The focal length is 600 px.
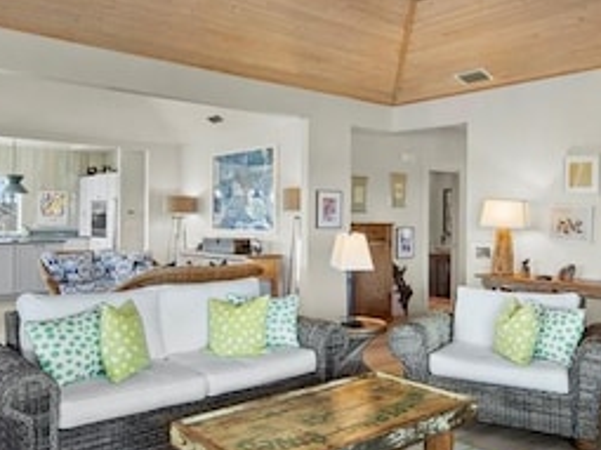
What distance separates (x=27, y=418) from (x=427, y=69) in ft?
17.1

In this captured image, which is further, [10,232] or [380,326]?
[10,232]

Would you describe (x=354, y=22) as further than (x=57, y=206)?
No

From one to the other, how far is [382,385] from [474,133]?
4.21m

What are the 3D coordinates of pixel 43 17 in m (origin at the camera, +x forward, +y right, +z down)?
(4.61, -1.96, -1.58)

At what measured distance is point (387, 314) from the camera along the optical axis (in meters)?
8.11

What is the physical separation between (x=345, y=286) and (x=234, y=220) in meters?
2.34

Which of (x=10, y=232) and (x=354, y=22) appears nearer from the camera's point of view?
(x=354, y=22)

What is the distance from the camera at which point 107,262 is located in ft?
24.8

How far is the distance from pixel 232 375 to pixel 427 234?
585cm

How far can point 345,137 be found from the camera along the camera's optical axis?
281 inches

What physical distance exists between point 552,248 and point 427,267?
3055mm

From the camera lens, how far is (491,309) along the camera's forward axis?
164 inches

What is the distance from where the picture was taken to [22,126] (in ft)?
25.8

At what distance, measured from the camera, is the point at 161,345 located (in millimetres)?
3818

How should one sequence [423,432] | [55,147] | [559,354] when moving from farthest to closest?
[55,147] > [559,354] > [423,432]

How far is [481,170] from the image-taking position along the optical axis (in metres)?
6.59

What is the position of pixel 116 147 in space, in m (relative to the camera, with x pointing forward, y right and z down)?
(9.20, -2.80, -1.18)

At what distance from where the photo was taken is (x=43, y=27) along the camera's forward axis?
185 inches

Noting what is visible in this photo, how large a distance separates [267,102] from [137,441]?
4.09 m

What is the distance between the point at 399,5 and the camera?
5.40 m

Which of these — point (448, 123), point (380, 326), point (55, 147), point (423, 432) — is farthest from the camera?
point (55, 147)

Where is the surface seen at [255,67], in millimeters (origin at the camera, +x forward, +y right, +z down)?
(5999, -441, -1568)
